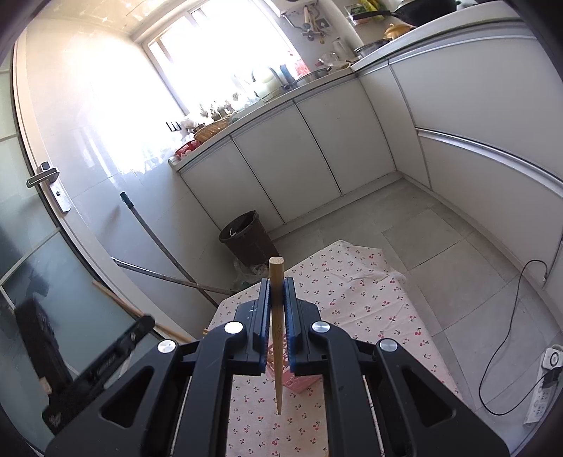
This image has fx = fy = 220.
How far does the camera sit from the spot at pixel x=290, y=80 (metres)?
approximately 1.326 metres
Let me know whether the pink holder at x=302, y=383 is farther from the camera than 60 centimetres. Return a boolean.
false
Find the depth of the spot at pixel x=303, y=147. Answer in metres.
approximately 1.143 metres
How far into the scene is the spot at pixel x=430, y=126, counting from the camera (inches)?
approximately 23.6 inches
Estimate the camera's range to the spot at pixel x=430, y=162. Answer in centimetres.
approximately 74.1 centimetres
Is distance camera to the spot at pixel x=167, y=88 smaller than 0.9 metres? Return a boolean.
false
